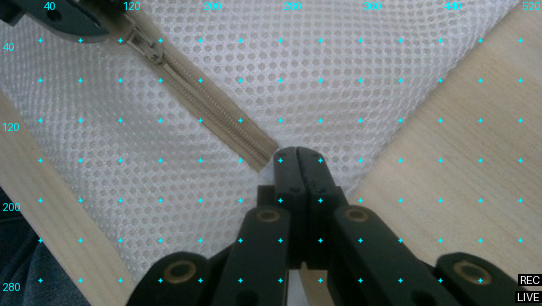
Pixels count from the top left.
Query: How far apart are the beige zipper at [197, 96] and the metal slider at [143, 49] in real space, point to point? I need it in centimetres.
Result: approx 3.1 centimeters
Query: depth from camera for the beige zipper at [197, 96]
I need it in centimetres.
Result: 11.7 centimeters, roughly.
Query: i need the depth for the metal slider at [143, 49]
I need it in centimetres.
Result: It's roughly 11.7 centimeters from the lens.
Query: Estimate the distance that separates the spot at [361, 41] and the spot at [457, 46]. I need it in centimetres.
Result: roughly 3.9 centimeters
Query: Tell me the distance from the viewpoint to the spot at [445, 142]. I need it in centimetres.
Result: Approximately 11.3 centimeters.
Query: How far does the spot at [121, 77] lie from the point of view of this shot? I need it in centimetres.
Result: Close to 11.9 centimeters.
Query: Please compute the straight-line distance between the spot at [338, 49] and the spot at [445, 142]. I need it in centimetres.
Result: About 5.9 centimeters apart.
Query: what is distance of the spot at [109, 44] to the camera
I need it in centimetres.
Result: I'd say 12.1 centimeters.
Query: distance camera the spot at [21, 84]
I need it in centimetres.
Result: 13.1 centimeters from the camera.
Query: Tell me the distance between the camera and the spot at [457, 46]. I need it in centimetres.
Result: 11.5 centimeters, roughly.
